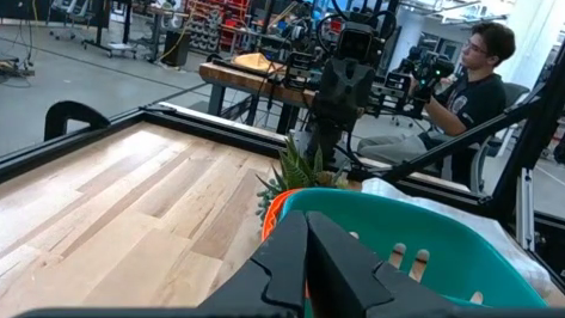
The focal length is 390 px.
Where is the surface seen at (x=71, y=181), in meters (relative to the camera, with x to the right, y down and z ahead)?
(-0.268, 0.028, 0.483)

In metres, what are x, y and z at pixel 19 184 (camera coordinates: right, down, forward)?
(-0.308, 0.030, 0.443)

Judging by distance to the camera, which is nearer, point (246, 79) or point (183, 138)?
point (183, 138)

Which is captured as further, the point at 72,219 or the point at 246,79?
the point at 246,79

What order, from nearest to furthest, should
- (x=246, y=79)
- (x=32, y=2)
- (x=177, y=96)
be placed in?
(x=246, y=79) → (x=177, y=96) → (x=32, y=2)

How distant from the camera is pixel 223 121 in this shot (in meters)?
0.874

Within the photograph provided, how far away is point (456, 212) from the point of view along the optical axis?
672 mm

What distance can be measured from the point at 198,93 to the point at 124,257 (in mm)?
3921

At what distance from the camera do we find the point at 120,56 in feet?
16.073

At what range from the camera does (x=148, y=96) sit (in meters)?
3.978

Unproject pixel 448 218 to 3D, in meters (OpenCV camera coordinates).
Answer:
(0.174, 0.062, 0.407)

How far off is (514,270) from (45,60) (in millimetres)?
5050

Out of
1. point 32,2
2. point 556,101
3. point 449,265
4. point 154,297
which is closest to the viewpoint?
point 154,297

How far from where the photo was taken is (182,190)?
53.8cm

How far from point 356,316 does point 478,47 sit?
2175 mm

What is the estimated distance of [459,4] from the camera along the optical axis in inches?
165.52

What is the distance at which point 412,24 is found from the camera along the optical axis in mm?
4414

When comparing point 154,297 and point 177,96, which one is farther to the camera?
point 177,96

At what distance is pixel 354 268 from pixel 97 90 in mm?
4178

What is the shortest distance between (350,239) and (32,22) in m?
5.487

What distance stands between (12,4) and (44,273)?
489.6 cm

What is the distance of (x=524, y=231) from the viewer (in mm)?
672

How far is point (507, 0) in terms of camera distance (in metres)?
4.104
